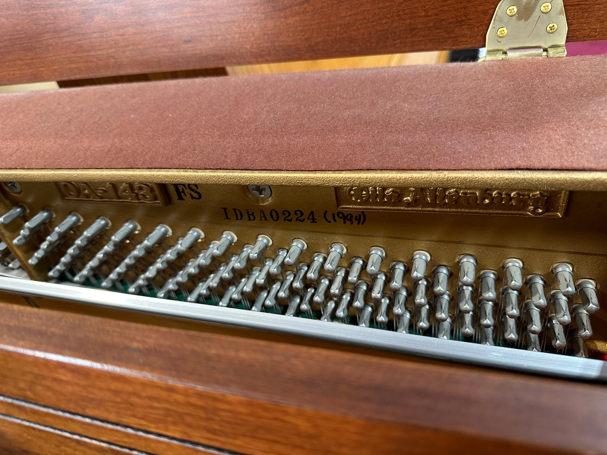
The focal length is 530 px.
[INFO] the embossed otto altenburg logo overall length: 120 millimetres
